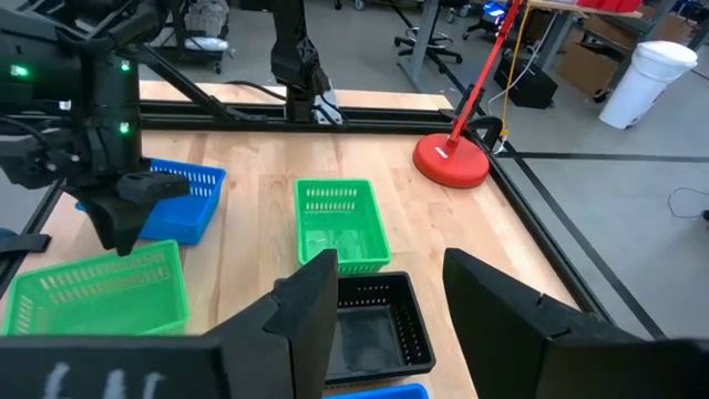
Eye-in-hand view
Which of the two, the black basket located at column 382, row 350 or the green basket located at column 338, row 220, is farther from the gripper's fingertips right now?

The green basket.

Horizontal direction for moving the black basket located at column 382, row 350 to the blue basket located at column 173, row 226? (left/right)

Left.

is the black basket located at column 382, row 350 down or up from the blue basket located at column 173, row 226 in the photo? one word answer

Down.

